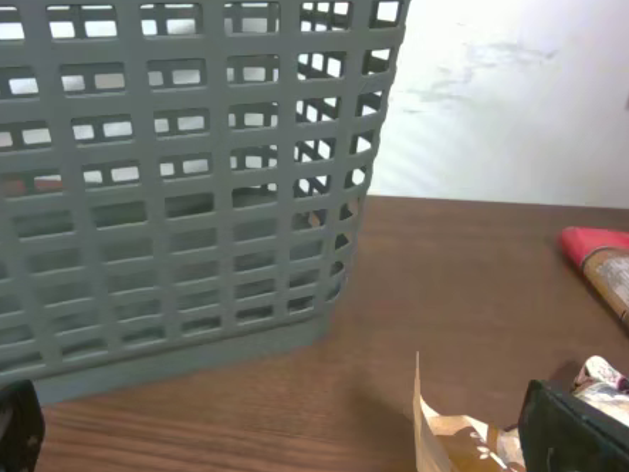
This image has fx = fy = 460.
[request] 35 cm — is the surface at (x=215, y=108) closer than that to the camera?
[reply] Yes
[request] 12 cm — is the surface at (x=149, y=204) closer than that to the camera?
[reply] No
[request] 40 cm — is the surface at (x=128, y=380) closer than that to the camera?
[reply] Yes
